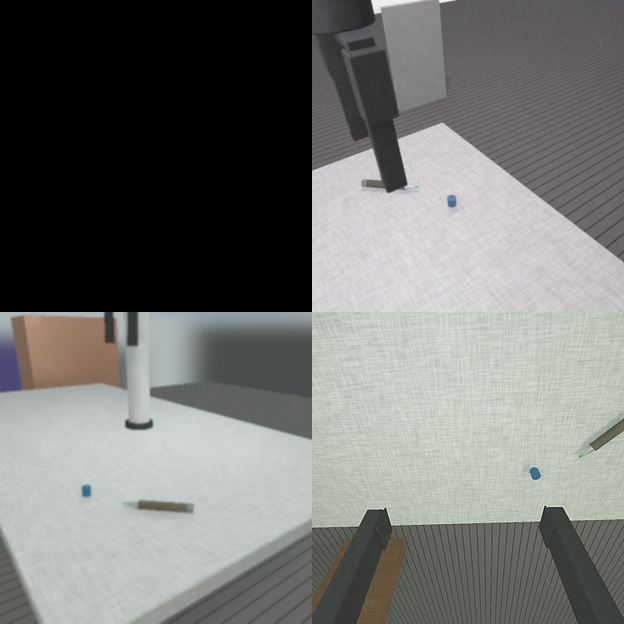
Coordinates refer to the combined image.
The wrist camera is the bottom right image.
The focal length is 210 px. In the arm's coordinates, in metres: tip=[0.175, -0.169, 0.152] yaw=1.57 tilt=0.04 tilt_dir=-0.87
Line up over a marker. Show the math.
Marker: pixel (604, 438)
Going straight down, the gripper lands at: (468, 396)
Gap right in the image ≈ 0.229 m
Gap up in the image ≈ -0.065 m
Image right, in the arm's axes = (cos(yaw), sin(yaw)) = (cos(1.57), sin(1.57)) = (0.001, 1.000)
Image up, in the arm's axes = (-sin(yaw), cos(yaw)) = (-1.000, 0.001)
Move = gap right × image right + gap up × image up = 0.229 × (0.001, 1.000) + (-0.065) × (-1.000, 0.001) = (0.065, 0.229) m
New position = tip + move = (0.175, -0.169) + (0.065, 0.229) = (0.240, 0.060) m
Length of the move = √(0.065² + 0.229²) = 0.238 m
Lined up before the move (within 0.02 m)? 0.238 ≥ 0.02, so no
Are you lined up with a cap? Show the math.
Cap: pixel (535, 473)
Going straight down, the gripper lands at: (468, 396)
Gap right in the image ≈ 0.124 m
Gap up in the image ≈ -0.137 m
Image right, in the arm's axes = (cos(yaw), sin(yaw)) = (cos(1.57), sin(1.57)) = (0.001, 1.000)
Image up, in the arm's axes = (-sin(yaw), cos(yaw)) = (-1.000, 0.001)
Move = gap right × image right + gap up × image up = 0.124 × (0.001, 1.000) + (-0.137) × (-1.000, 0.001) = (0.137, 0.124) m
New position = tip + move = (0.175, -0.169) + (0.137, 0.124) = (0.312, -0.045) m
Length of the move = √(0.137² + 0.124²) = 0.185 m
Lined up (within 0.02 m)? 0.185 ≥ 0.02, so no
